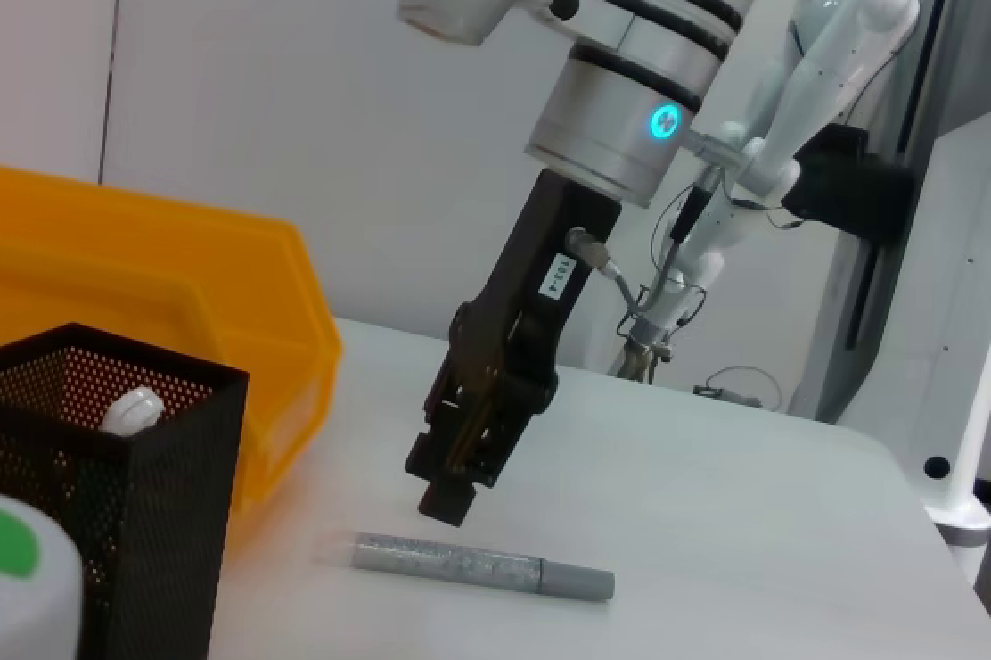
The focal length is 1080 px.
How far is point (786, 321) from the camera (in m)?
2.157
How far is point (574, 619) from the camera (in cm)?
45.1
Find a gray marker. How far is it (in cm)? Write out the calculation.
Position in the image: (434, 561)
Edge pixels: (331, 546), (614, 586)
Size in the image = √((614 − 331)² + (586 − 546)²) = 286 px
Real size ≈ 12.3 cm
Depth = focal length × real size / size in the image = 1080 × 12.3 / 286 = 46.4 cm
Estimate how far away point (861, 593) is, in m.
0.517
